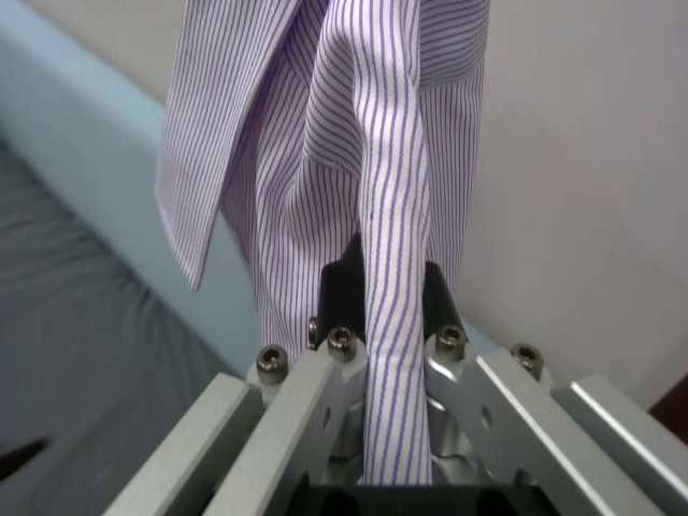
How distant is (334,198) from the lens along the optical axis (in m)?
0.16

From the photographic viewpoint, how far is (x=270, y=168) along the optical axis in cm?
16.7

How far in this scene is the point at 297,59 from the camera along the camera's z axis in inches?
6.13

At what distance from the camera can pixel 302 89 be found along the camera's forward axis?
158 mm

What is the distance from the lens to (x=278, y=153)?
16.4 cm

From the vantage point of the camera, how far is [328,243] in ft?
0.54

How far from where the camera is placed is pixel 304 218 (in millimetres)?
164

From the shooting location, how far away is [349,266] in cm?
12.3
